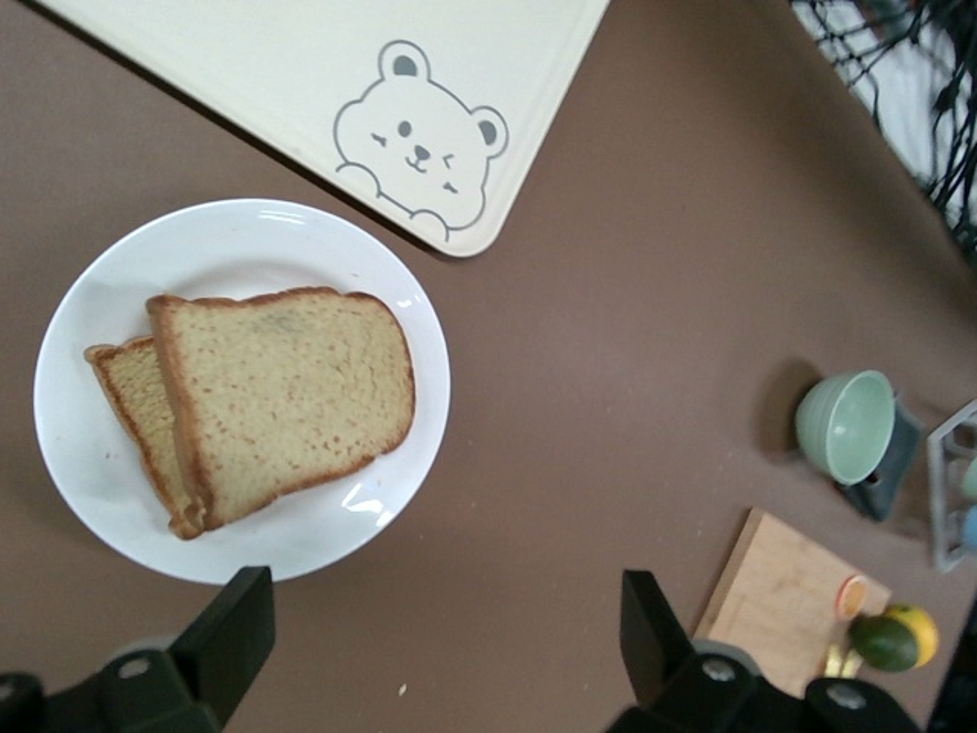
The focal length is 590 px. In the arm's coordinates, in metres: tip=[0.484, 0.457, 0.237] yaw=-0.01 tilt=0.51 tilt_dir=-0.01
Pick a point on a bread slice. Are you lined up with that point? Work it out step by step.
Bread slice: at (290, 385)
Where the gripper would land: (302, 444)
Error right in the picture ≈ -0.004 m
Error up in the picture ≈ 0.032 m
Picture right, in the arm's axes = (cos(yaw), sin(yaw)) = (cos(-0.01), sin(-0.01)) = (1.000, -0.010)
Picture up, in the arm's axes = (-sin(yaw), cos(yaw)) = (0.010, 1.000)
Move = error right * picture right + error up * picture up = -0.004 * (1.000, -0.010) + 0.032 * (0.010, 1.000) = (-0.004, 0.032) m
Goal = tip + move = (0.484, 0.457) + (-0.004, 0.032) = (0.480, 0.489) m
Distance to move = sqrt((-0.004)^2 + 0.032^2) = 0.032 m
Lined up (within 0.02 m)? 0.032 >= 0.02, so no
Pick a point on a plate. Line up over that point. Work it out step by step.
Plate: at (241, 248)
Where the gripper would land: (302, 444)
Error right in the picture ≈ -0.021 m
Error up in the picture ≈ 0.109 m
Picture right, in the arm's axes = (cos(yaw), sin(yaw)) = (cos(-0.01), sin(-0.01)) = (1.000, -0.010)
Picture up, in the arm's axes = (-sin(yaw), cos(yaw)) = (0.010, 1.000)
Move = error right * picture right + error up * picture up = -0.021 * (1.000, -0.010) + 0.109 * (0.010, 1.000) = (-0.020, 0.109) m
Goal = tip + move = (0.484, 0.457) + (-0.020, 0.109) = (0.464, 0.566) m
Distance to move = sqrt((-0.020)^2 + 0.109^2) = 0.111 m
Lined up before moving (within 0.02 m)? 0.111 >= 0.02, so no
